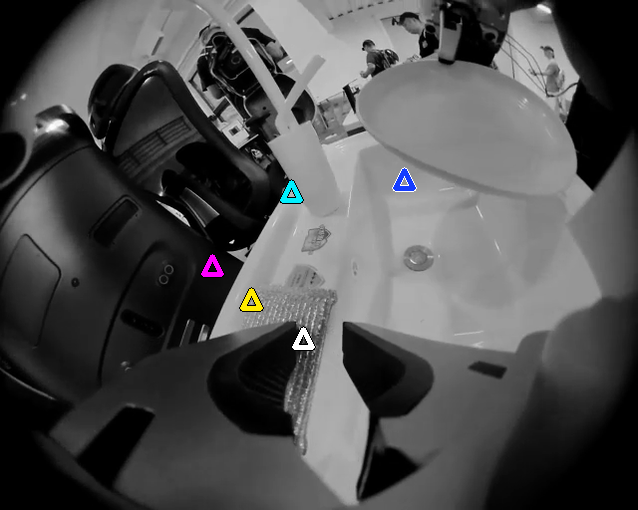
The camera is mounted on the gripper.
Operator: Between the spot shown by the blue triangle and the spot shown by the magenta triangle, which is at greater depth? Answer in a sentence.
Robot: In terms of distance to the camera, between the spot shown by the blue triangle and the spot shown by the magenta triangle the larger belongs to the spot shown by the magenta triangle.
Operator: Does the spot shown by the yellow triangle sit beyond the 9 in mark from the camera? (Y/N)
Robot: N.
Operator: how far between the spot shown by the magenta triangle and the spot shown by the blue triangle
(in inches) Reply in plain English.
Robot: Straight-line distance, the spot shown by the magenta triangle to the spot shown by the blue triangle: 20.7 in.
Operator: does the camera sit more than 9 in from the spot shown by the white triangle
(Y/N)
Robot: N.
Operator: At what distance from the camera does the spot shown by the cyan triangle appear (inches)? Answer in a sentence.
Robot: The spot shown by the cyan triangle lies at roughly 9.3 in from the camera.
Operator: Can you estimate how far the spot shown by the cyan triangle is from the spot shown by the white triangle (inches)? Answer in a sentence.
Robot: A string stretched from the spot shown by the white triangle to the spot shown by the cyan triangle would measure 8.4 in.
